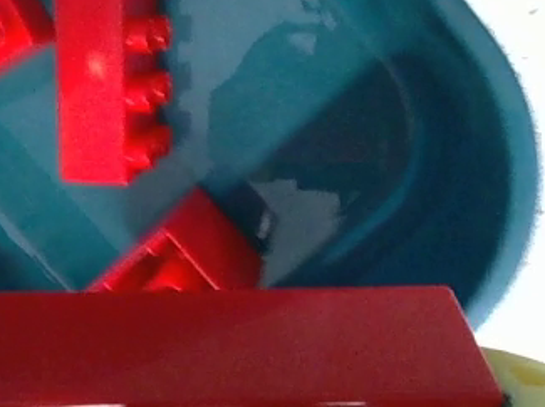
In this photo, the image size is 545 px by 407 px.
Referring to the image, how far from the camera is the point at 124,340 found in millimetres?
76

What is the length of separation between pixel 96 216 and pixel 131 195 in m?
0.014

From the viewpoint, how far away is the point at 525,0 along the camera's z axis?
0.182 m

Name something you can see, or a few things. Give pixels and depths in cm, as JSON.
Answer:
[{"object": "long red brick", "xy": [210, 362], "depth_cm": 7.4}, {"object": "red bricks", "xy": [109, 61], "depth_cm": 16.4}]

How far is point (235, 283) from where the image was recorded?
0.180 m

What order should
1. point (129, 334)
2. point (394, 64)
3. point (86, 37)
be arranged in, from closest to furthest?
point (129, 334)
point (86, 37)
point (394, 64)

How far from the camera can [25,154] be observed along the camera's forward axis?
0.676 ft

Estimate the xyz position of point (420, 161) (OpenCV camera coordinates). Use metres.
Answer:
(0.042, -0.012, 0.193)

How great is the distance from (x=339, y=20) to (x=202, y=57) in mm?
42

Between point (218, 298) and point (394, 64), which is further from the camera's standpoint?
point (394, 64)

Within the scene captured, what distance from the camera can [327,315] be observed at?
0.081 meters

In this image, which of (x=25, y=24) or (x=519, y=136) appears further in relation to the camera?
(x=25, y=24)

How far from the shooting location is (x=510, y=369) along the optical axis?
0.087 m

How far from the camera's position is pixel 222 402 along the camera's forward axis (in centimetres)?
7.0

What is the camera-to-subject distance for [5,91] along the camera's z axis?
0.659ft

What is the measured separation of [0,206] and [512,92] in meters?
0.162

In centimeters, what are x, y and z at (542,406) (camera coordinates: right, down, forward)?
(2.9, 2.2, 7.7)
